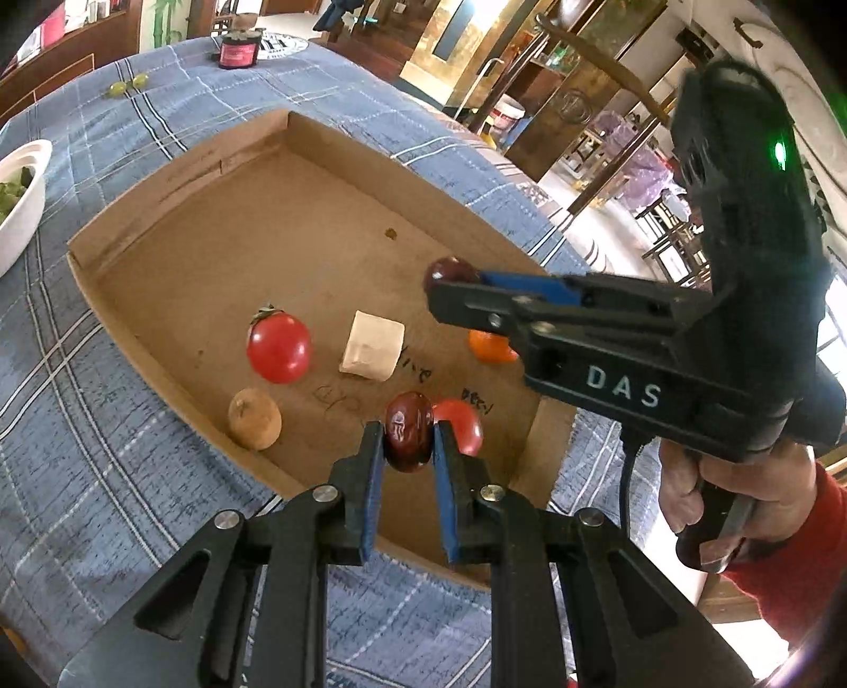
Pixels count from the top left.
What should the robot do to move the brown date located at (410, 412) to where the cardboard tray located at (280, 211) is? Give the distances along the camera's left/right, up/down and forward/back. Left by 9.0 centimetres / up by 11.9 centimetres / forward by 8.7 centimetres
Quick check: is the brown date less than 3 centimetres wide? Yes
